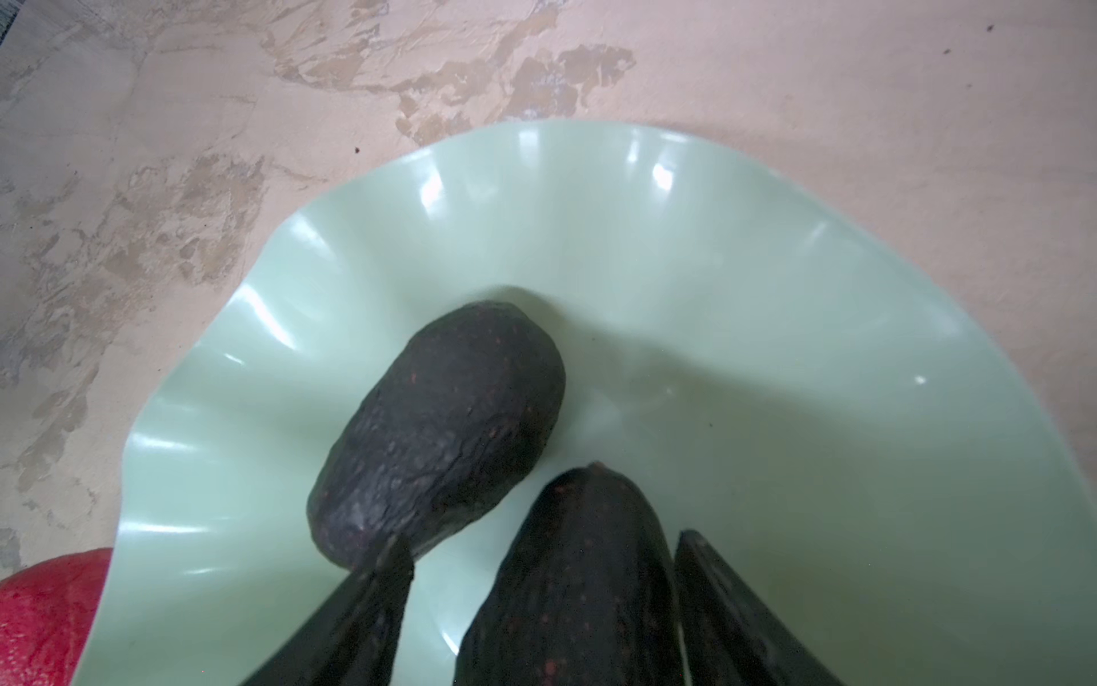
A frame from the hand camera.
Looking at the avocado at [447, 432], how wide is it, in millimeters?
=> 49 millimeters.
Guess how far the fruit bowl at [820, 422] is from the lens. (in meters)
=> 0.096 meters.
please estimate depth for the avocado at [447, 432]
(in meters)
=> 0.101 meters.
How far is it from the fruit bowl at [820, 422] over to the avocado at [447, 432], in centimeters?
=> 9.4 centimeters.
